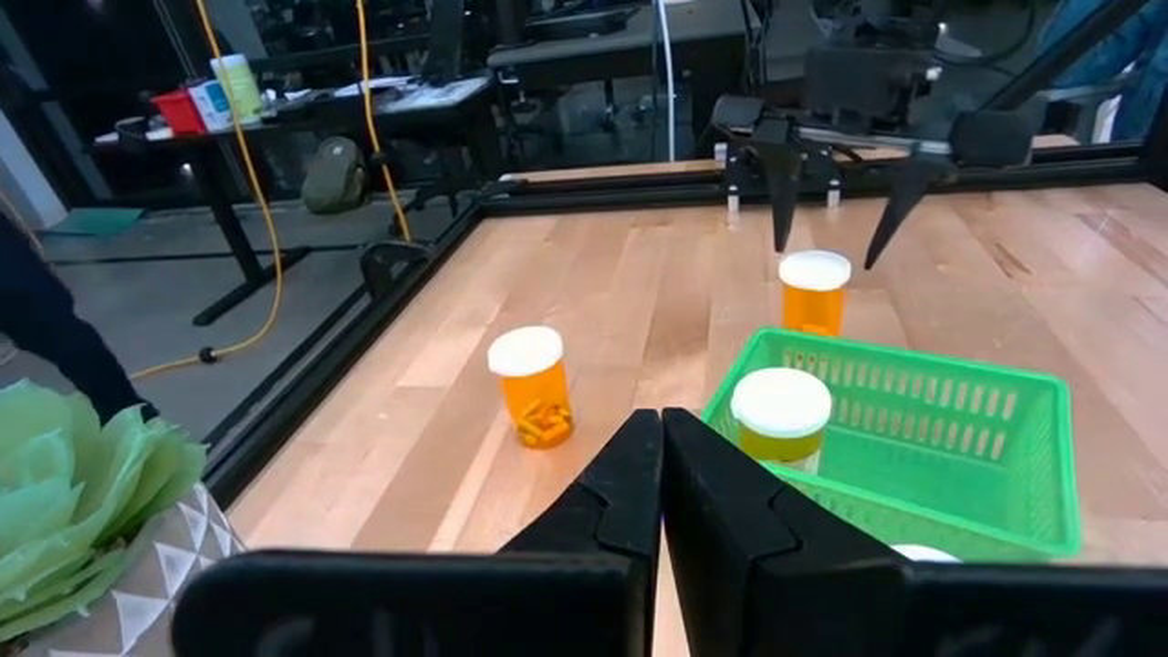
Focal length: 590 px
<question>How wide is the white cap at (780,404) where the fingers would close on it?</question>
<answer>45 millimetres</answer>
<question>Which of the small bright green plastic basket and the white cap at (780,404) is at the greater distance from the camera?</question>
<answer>the small bright green plastic basket</answer>
